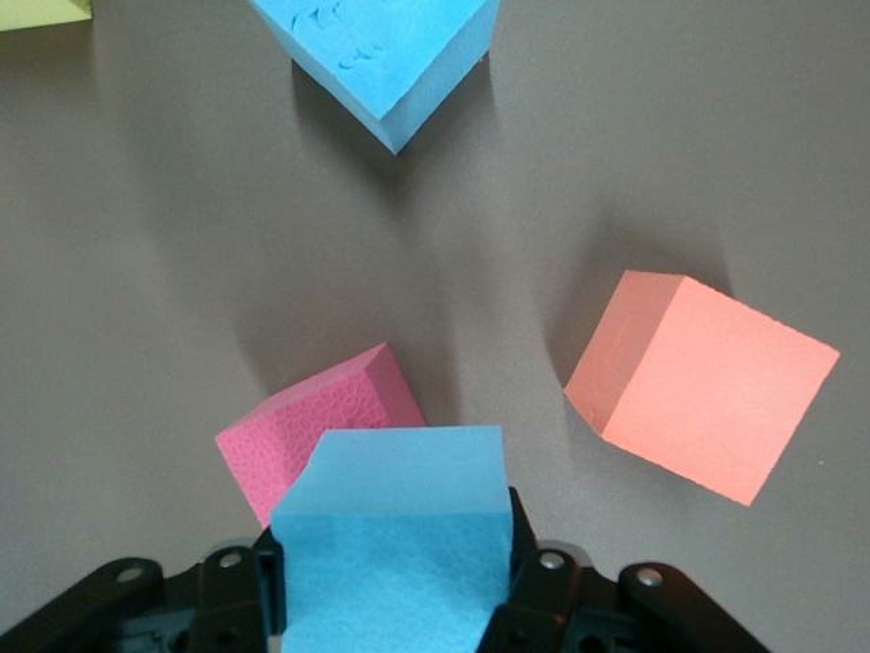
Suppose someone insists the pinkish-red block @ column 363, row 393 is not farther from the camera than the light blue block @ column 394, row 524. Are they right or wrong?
wrong
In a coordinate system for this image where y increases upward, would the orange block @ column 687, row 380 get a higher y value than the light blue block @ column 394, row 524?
yes
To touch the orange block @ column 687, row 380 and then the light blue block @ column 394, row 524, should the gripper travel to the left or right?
left
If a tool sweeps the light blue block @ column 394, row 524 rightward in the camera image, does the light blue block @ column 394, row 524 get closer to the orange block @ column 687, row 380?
yes
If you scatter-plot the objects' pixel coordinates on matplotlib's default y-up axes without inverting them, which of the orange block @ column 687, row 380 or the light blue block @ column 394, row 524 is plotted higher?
the light blue block
